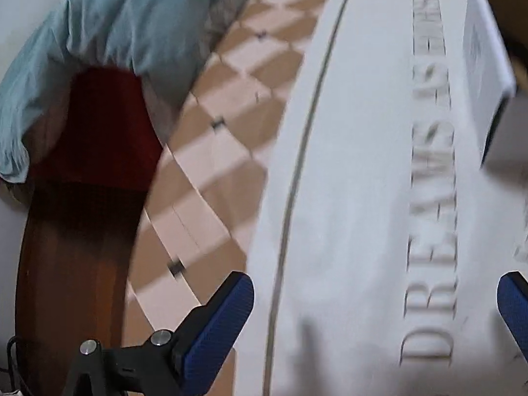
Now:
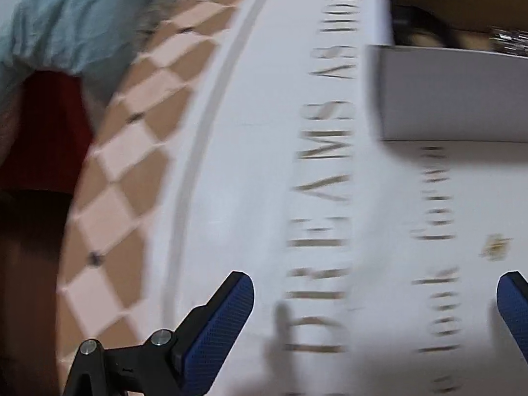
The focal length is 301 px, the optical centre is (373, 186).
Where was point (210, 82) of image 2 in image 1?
[302, 94]
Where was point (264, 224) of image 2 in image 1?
[376, 242]
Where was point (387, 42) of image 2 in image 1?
[510, 89]
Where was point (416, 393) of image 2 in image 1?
[507, 394]
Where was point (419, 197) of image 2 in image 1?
[516, 220]
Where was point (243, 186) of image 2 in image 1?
[351, 203]
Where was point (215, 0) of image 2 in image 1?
[288, 6]
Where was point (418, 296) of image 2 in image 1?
hidden
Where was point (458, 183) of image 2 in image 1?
out of view
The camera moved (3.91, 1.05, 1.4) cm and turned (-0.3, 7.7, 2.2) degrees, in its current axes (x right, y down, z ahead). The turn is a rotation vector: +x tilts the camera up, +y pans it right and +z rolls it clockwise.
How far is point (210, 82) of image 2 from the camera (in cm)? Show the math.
Same point in image 1: (302, 94)
Lens distortion: too large to triangulate
Depth ≈ 20.2 cm
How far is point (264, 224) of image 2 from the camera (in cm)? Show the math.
Same point in image 1: (376, 242)
Lens distortion: too large to triangulate
Depth ≈ 15.3 cm
